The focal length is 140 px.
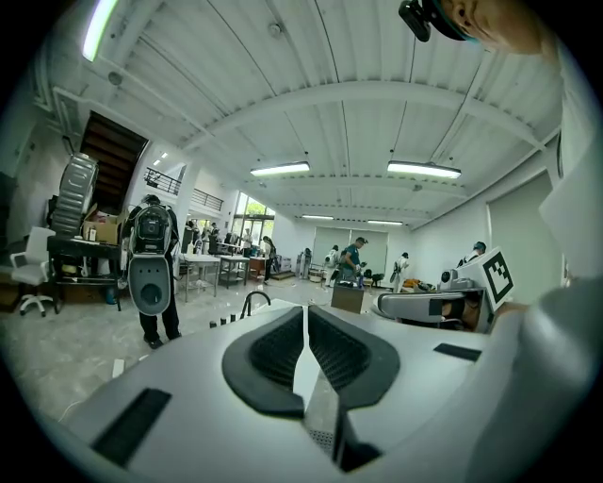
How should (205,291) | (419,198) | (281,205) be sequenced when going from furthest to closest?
(281,205) → (419,198) → (205,291)

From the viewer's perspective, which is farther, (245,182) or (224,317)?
(245,182)

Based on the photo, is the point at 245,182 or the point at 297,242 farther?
the point at 297,242

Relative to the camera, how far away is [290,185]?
3.296m

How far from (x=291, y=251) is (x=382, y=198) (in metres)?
3.617

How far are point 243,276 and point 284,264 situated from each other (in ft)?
6.088

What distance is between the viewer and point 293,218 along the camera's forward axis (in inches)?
213.31

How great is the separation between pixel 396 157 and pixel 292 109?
1770 millimetres

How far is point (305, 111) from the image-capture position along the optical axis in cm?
146.8

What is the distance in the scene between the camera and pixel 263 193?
431.9 centimetres

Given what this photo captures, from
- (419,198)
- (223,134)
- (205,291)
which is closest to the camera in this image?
(223,134)

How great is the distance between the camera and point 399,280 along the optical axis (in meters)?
4.640

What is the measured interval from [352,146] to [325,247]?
3.862 meters

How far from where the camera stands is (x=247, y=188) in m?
3.796

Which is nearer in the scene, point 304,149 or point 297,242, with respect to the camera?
point 304,149

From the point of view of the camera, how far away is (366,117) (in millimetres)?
1384

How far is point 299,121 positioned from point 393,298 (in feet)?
7.365

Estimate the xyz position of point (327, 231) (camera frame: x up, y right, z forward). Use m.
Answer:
(0.266, 0.931, 5.425)

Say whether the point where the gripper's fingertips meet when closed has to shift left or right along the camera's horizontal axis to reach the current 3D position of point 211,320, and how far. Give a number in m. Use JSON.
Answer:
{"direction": "left", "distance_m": 1.361}

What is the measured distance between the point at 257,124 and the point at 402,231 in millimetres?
5637

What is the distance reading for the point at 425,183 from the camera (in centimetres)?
232.0

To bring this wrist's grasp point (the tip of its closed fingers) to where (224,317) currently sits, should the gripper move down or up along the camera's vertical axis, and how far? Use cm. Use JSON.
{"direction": "down", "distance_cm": 119.0}

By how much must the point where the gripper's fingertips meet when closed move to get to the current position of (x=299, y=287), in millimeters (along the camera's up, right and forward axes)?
(-1533, -136, 4403)

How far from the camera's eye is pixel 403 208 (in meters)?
3.974

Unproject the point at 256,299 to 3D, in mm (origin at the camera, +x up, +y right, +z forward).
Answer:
(-1378, -1045, 3006)

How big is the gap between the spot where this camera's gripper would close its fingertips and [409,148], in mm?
2659

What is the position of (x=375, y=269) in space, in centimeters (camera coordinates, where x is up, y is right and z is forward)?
(-119.8, 280.8, 515.5)
